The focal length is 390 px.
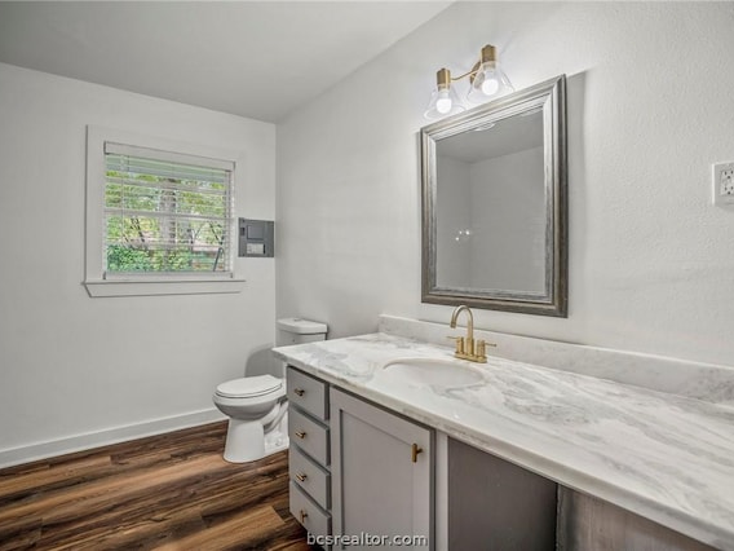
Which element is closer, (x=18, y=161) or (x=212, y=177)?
(x=18, y=161)

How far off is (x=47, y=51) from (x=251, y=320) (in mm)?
2050

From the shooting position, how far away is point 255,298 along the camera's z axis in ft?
10.4

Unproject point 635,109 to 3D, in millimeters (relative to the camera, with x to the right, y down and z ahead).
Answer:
(829, -513, 1211)

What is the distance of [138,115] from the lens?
2682 millimetres

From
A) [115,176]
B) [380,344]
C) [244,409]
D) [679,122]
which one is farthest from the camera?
[115,176]

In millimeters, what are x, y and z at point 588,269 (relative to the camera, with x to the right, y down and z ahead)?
(753, -20, 1331)

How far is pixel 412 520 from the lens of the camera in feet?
3.60

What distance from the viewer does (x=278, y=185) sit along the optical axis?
3.23 m

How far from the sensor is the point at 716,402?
1048mm

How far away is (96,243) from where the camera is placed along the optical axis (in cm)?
253

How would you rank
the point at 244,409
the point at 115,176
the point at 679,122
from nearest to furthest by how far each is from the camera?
the point at 679,122
the point at 244,409
the point at 115,176

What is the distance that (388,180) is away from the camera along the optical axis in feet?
6.98

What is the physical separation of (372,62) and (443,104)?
0.83 metres

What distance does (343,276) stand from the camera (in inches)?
98.4

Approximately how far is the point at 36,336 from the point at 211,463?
1311mm

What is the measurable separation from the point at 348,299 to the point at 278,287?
39.4 inches

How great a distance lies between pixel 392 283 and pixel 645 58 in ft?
4.48

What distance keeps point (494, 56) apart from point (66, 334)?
283cm

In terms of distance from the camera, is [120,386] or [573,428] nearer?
[573,428]

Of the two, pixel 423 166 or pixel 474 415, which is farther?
pixel 423 166

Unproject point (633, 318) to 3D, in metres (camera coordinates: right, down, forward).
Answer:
(0.83, 0.14, 1.22)

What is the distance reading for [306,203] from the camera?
2869mm
